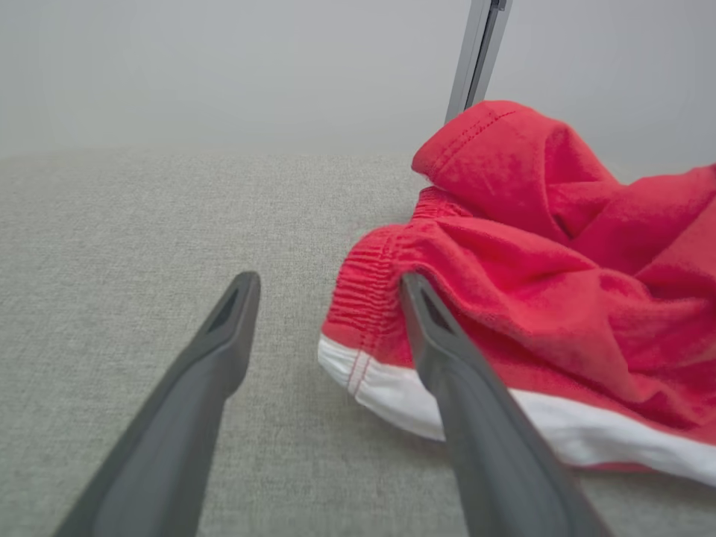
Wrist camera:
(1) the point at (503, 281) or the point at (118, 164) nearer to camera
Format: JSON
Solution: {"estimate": "point at (503, 281)"}
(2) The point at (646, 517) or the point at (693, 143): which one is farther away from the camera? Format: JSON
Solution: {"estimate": "point at (693, 143)"}
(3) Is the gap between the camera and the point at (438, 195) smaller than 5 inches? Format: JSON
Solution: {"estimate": false}
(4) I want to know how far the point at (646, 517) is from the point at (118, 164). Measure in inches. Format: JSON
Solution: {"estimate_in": 16.5}
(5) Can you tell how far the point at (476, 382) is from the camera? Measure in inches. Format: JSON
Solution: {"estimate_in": 2.8}
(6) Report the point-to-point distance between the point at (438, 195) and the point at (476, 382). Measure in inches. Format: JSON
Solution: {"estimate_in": 6.0}
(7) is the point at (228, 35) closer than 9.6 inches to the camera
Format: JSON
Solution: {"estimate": false}
